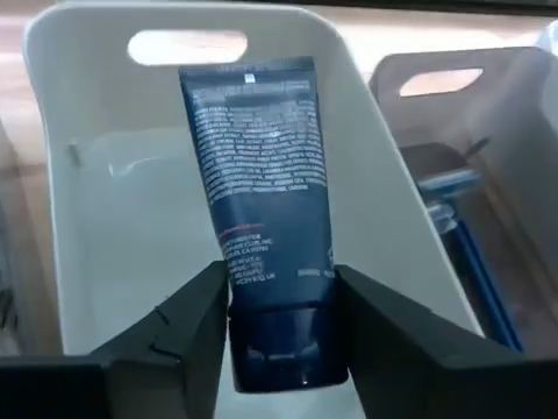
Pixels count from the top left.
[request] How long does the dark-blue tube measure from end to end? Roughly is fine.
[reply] 8cm
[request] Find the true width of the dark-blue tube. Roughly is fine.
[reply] 3cm
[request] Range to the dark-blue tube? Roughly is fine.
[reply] 9cm
